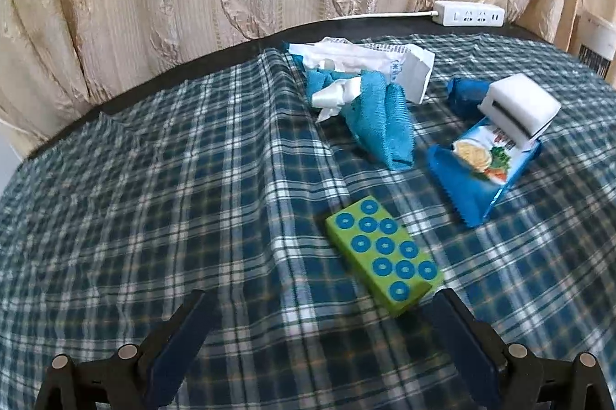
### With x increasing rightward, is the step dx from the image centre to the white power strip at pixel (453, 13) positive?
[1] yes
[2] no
[1]

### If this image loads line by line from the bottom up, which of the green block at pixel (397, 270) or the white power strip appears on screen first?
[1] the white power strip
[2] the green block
[2]

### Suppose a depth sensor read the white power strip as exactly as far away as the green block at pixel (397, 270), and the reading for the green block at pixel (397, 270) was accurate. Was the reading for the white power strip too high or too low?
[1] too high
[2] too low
[2]

